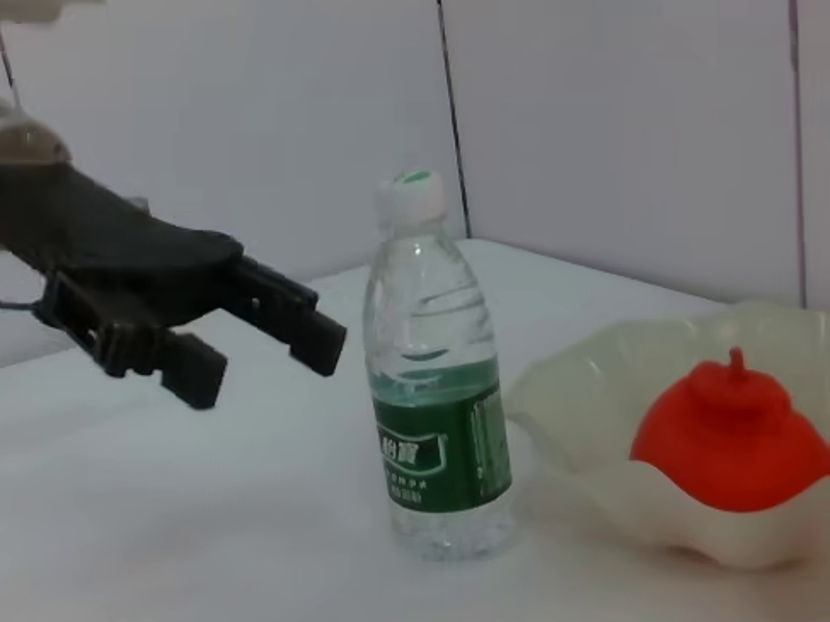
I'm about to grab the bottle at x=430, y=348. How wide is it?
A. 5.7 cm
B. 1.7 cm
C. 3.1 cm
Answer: A.
